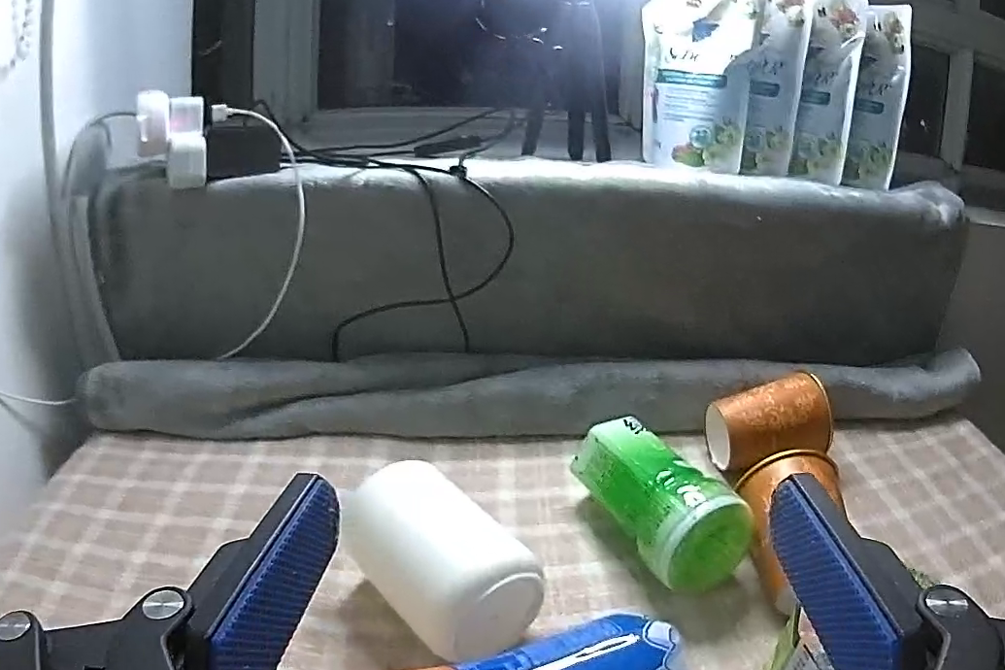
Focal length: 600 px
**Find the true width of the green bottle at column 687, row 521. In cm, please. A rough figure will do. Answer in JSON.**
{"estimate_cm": 5}

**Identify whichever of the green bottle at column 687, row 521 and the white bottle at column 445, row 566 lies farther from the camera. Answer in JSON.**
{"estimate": "green bottle"}

